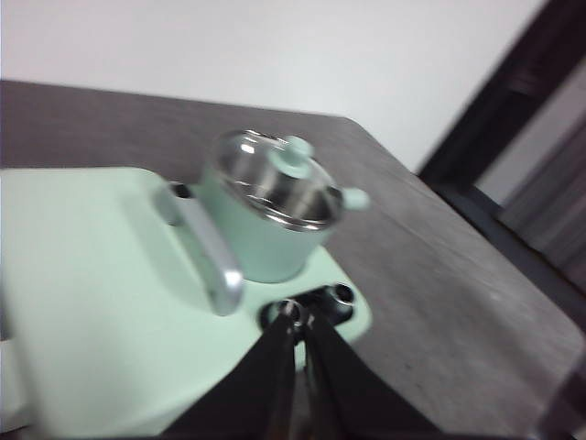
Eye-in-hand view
Question: Need the left-right offset of the lid at column 269, row 171 wrt the fingertips. Use centimeters. Reply in plain English.
Answer: 3.5 cm left to line up with the lid at column 269, row 171.

Question: How far must I push the gripper forward so the fingertips line up with the lid at column 269, row 171 in centimeters? Tell me briefly.
Answer: 34.2 cm more.

